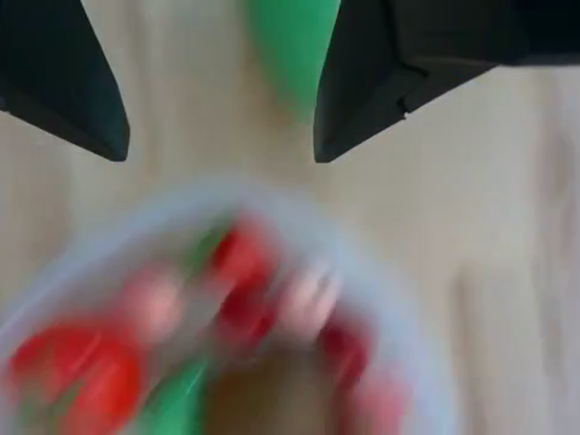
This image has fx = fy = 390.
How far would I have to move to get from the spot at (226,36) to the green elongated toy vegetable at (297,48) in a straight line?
My estimate is 4.1 cm.

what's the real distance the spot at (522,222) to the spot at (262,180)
Roughly 14.6 cm in a straight line.

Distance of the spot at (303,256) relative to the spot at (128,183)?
11.1 cm

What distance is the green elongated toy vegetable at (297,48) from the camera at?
It's 21.4 cm away.

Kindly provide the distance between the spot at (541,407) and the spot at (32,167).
About 33.4 cm.

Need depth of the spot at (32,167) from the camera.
Approximately 22.4 cm.

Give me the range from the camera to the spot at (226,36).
Its depth is about 21.6 cm.

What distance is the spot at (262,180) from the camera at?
That's 22.3 cm.

